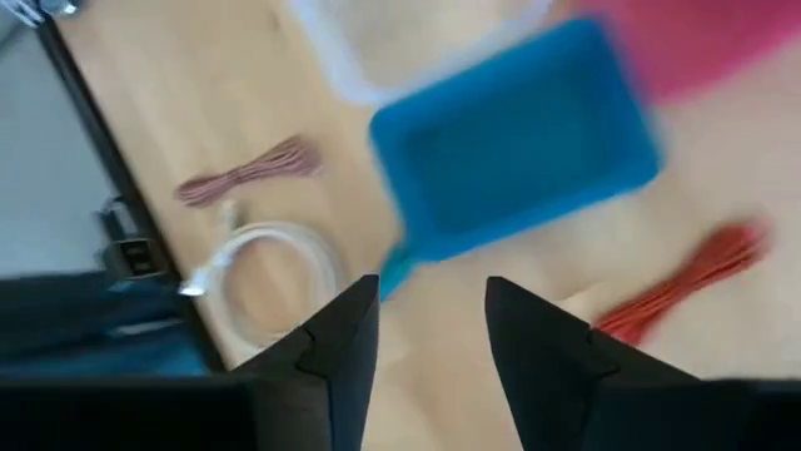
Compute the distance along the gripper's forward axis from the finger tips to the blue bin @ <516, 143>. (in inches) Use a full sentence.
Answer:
The remaining forward travel before the fingers are even with the blue bin @ <516, 143> is 10.4 inches.
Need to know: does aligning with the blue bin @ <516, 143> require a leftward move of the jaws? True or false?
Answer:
false
